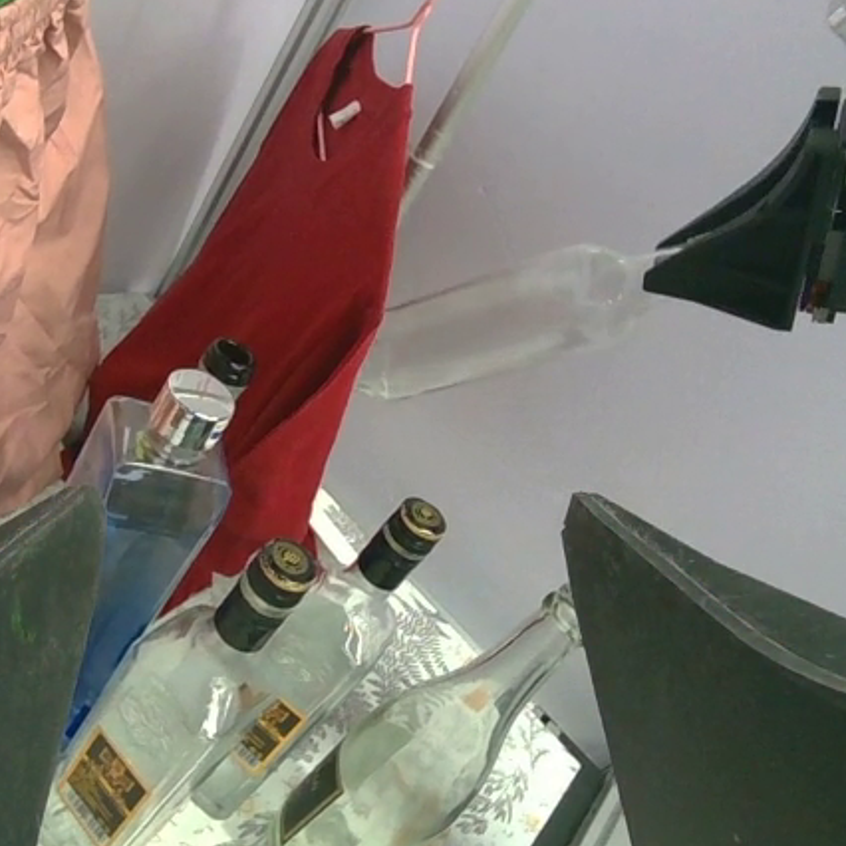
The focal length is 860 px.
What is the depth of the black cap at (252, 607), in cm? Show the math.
True size ~ 6.0 cm
Edge pixels: (224, 642), (303, 547)
Size in the image = sqrt((303 - 224)**2 + (642 - 547)**2) = 124 px
Distance from the camera = focal length * true size / size in the image = 860 * 6.0 / 124 = 41.6 cm
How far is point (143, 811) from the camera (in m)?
0.441
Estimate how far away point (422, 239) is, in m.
0.887
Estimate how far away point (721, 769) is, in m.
0.089
